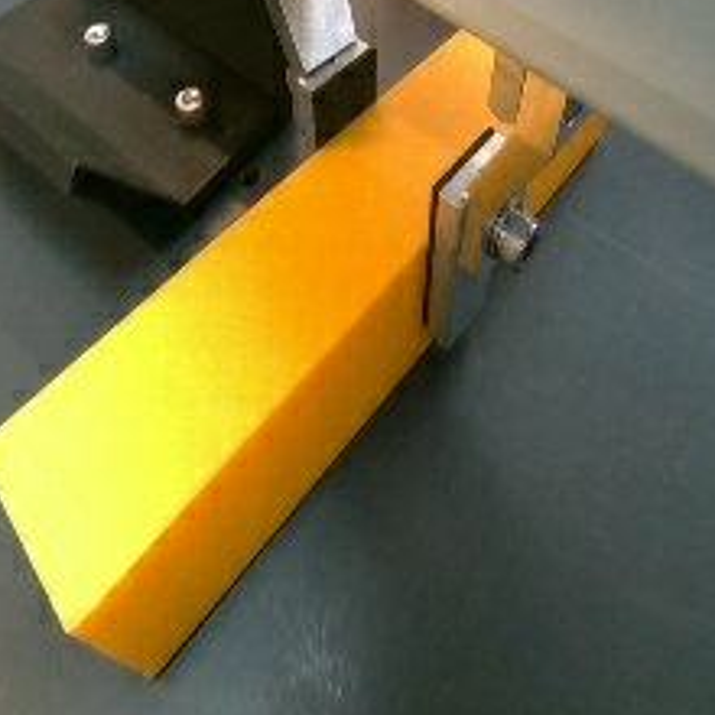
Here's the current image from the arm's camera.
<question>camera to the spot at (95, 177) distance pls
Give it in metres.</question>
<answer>about 0.135 m</answer>
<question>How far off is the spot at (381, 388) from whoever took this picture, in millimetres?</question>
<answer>about 137 mm</answer>
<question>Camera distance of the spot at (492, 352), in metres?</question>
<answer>about 0.152 m</answer>
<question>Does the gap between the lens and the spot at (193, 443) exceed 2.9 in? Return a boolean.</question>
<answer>true</answer>
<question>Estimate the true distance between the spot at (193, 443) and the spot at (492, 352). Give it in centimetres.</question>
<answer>about 9.1 cm</answer>
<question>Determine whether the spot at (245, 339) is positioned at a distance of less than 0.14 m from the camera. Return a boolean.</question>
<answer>true</answer>
